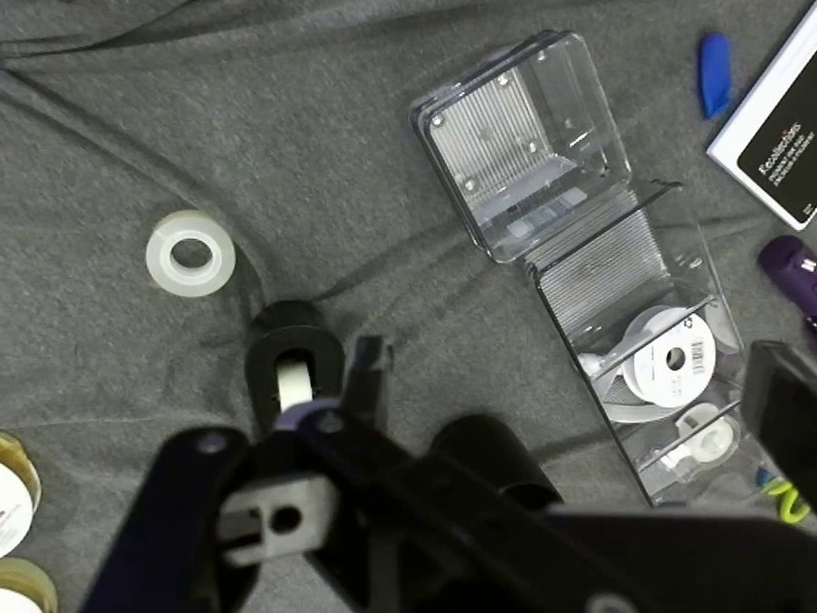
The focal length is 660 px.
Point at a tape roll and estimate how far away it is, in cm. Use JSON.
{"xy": [188, 282], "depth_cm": 42.6}
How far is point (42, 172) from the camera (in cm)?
39.3
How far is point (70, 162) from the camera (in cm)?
39.6
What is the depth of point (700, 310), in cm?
55.2
